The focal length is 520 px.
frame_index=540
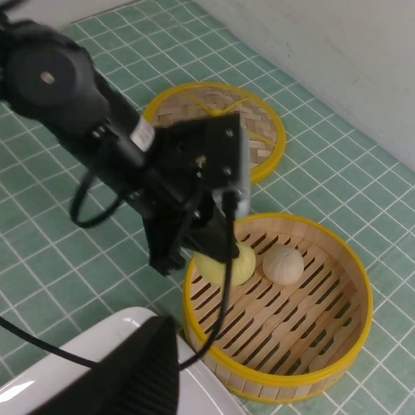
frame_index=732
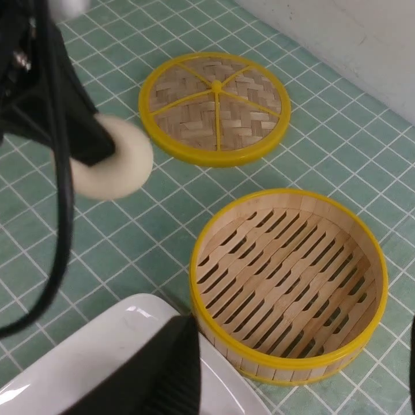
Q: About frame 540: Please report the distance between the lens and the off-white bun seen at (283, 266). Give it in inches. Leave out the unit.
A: 25.0
